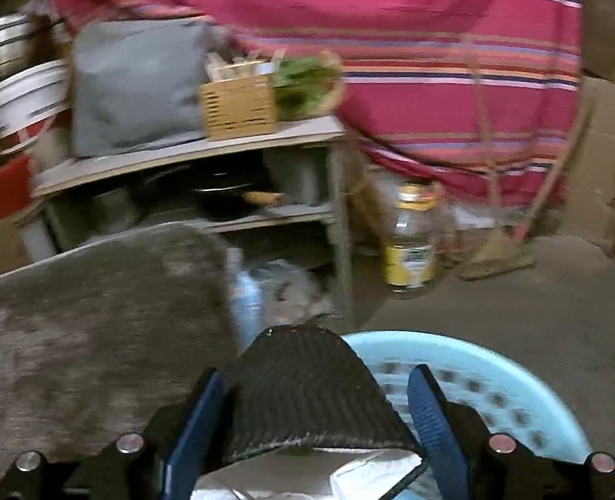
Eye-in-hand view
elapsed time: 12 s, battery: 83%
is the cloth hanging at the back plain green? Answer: no, it isn't
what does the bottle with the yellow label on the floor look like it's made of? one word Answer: plastic
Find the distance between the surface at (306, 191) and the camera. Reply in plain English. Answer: Depth: 32.9 inches.
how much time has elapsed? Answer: 12 seconds have elapsed.
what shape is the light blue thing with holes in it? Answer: it's round, with a curved rim.
